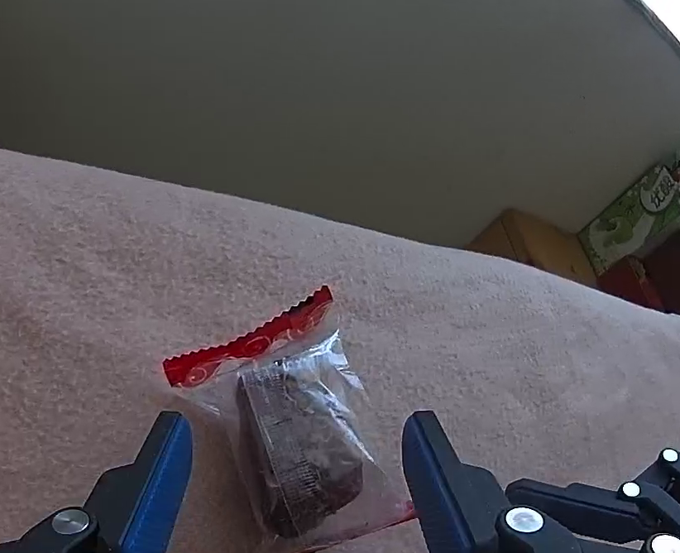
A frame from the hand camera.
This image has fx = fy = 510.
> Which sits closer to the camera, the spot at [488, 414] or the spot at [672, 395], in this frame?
The spot at [488, 414]
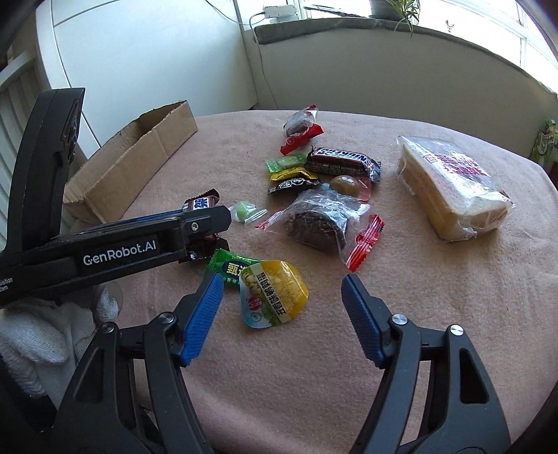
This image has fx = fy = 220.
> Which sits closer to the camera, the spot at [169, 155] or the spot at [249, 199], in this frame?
The spot at [249, 199]
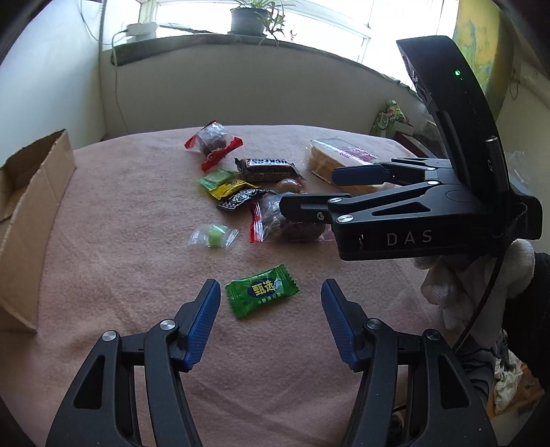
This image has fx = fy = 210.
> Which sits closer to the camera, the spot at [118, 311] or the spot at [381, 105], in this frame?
The spot at [118, 311]
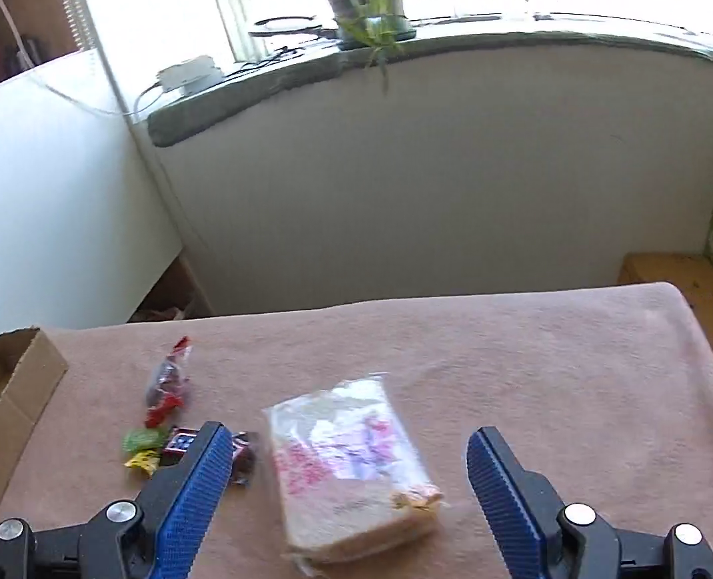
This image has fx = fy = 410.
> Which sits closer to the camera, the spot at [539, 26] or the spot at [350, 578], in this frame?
The spot at [350, 578]
